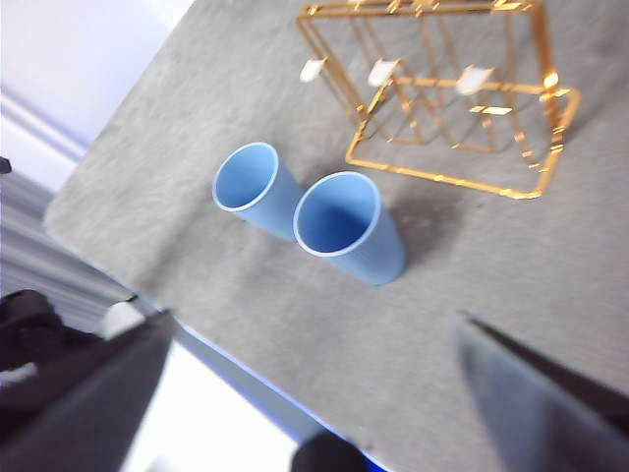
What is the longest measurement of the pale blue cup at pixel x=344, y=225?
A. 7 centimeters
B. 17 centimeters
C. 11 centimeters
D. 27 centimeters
C
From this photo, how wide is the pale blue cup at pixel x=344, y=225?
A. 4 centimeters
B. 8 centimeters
B
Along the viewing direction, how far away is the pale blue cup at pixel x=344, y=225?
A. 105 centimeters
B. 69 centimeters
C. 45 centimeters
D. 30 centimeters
C
